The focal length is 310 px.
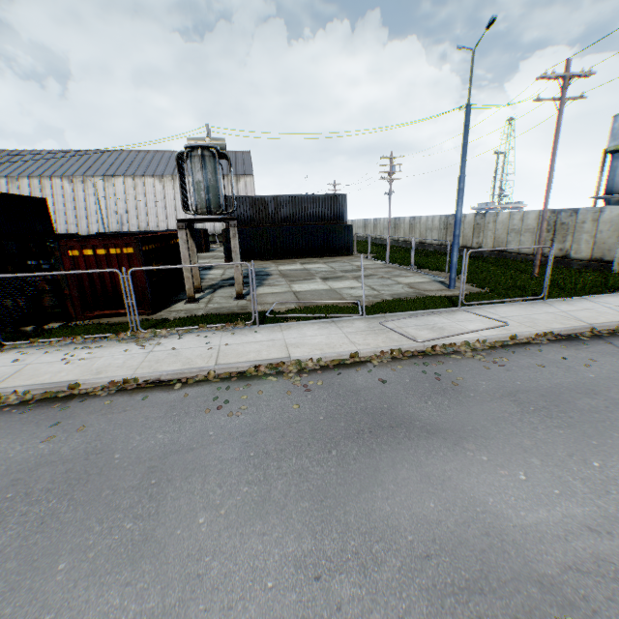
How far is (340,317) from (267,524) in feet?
26.9

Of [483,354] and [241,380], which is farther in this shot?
[483,354]

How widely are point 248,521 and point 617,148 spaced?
4466 centimetres

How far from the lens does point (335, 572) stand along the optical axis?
10.6 feet

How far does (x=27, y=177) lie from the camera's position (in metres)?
46.5

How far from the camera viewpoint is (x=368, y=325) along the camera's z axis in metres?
10.2

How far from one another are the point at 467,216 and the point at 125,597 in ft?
99.7

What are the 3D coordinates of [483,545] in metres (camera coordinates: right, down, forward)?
(1.93, 2.62, 3.45)

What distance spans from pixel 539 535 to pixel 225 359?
665 centimetres

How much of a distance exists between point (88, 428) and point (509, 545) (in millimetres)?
6685

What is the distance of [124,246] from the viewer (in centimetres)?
1134

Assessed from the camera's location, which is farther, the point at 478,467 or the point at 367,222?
the point at 367,222

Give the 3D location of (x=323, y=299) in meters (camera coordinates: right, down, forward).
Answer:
(0.63, -0.45, 13.80)

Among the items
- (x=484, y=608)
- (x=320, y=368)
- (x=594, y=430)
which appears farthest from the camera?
(x=320, y=368)

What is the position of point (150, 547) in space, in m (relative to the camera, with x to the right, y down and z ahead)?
(-1.82, 2.73, 3.54)

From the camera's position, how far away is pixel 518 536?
353 cm

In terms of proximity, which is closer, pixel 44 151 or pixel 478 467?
pixel 478 467

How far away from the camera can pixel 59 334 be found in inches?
401

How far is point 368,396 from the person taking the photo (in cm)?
645

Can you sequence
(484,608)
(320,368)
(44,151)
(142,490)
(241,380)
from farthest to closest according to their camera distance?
(44,151), (320,368), (241,380), (142,490), (484,608)

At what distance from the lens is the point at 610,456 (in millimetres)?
4621

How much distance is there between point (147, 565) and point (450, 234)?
104ft

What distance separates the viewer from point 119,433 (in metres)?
5.53
